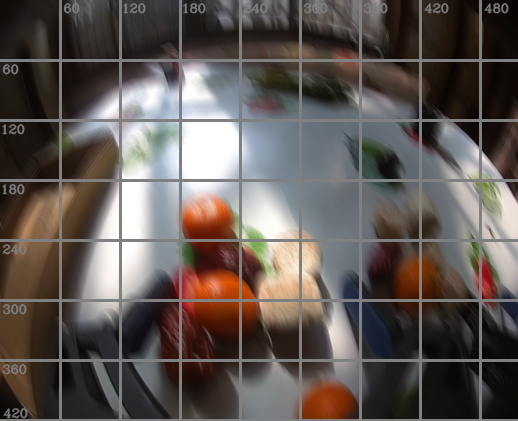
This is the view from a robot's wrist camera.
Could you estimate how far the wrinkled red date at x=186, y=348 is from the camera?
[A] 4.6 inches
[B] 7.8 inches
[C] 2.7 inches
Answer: C
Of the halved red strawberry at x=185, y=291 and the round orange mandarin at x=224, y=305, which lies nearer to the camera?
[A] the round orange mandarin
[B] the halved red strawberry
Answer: A
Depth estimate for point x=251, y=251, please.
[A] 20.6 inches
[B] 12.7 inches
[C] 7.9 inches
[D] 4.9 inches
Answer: D
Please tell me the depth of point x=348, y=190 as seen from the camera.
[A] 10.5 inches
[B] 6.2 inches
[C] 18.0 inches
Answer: B
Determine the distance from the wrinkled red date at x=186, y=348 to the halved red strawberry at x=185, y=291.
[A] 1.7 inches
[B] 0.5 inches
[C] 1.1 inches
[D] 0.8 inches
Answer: A
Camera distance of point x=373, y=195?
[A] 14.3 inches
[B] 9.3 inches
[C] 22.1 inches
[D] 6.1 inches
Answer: D
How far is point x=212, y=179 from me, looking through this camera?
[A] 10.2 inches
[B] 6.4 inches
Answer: B
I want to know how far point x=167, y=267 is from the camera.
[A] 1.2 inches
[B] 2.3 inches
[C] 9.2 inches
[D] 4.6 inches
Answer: D
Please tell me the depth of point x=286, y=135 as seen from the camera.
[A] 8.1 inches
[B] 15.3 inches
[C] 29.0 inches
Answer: A
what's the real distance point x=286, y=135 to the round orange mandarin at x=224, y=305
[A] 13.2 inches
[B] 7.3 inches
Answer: B
